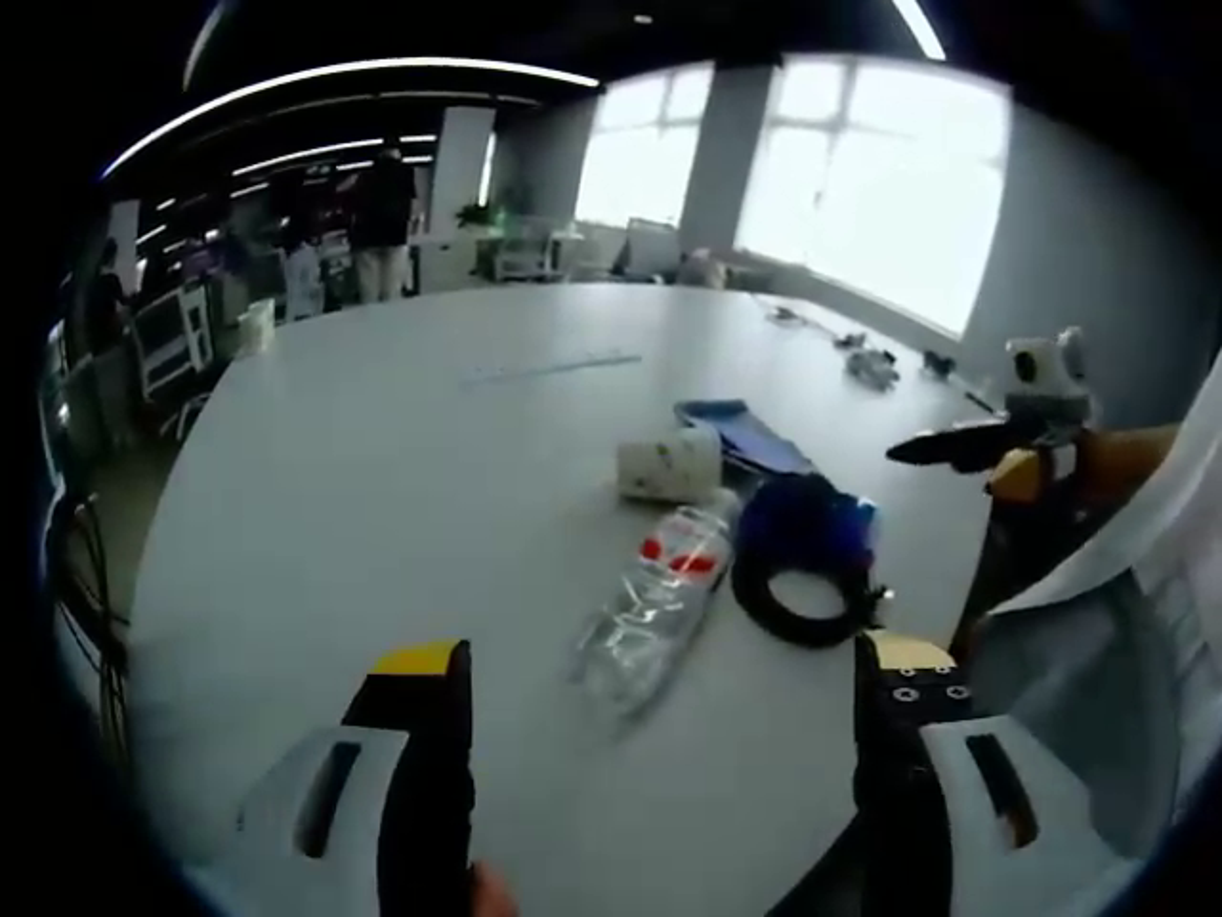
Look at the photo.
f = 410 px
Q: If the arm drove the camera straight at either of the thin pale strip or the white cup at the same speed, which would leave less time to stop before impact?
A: the white cup
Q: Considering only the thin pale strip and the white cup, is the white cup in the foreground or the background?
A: the foreground
